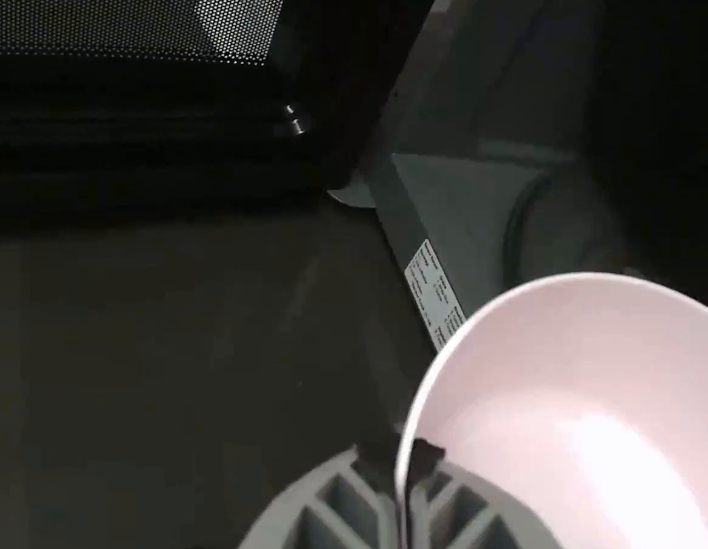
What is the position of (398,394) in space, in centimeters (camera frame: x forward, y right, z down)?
(27.9, 2.1, 5.7)

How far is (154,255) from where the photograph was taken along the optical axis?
0.283m

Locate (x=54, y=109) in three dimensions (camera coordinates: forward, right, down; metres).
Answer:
(0.231, -0.118, -0.065)

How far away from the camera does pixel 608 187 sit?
370 millimetres

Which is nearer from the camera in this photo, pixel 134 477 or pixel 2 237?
pixel 134 477

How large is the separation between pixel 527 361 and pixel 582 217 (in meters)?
0.203

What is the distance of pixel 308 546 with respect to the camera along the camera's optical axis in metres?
0.093

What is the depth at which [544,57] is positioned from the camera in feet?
0.987

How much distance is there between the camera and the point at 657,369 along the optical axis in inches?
6.30

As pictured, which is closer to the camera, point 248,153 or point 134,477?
point 134,477

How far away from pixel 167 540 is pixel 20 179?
0.153 meters

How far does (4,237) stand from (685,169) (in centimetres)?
45.3

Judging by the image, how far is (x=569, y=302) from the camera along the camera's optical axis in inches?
5.95

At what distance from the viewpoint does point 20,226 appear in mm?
265

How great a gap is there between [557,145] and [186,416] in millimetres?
274

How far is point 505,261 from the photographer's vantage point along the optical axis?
0.283 meters

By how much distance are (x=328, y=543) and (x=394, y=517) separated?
13 mm

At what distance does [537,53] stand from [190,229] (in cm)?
19.9

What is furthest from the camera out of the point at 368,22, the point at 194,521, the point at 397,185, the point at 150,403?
the point at 397,185

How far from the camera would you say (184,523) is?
211mm

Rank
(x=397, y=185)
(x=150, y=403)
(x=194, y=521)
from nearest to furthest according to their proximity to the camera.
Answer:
1. (x=194, y=521)
2. (x=150, y=403)
3. (x=397, y=185)

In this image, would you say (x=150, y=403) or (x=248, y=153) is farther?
(x=248, y=153)

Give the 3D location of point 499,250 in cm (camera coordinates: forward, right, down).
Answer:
(30.1, 7.4, -1.3)
